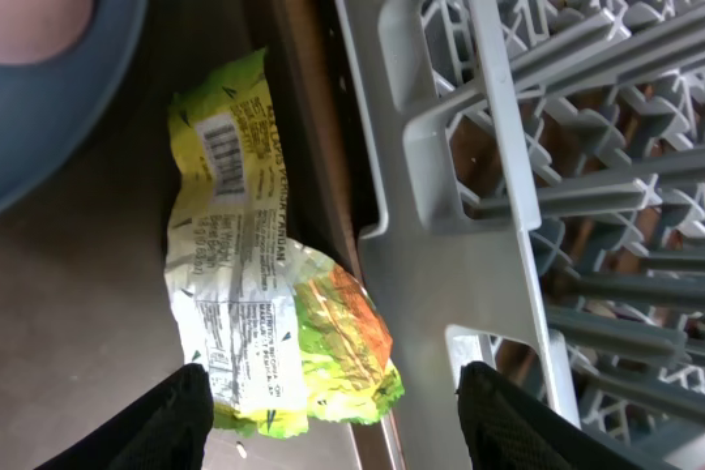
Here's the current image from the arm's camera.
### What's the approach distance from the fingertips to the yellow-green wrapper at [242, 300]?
Around 48 mm forward.

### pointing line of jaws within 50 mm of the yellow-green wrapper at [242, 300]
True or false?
true

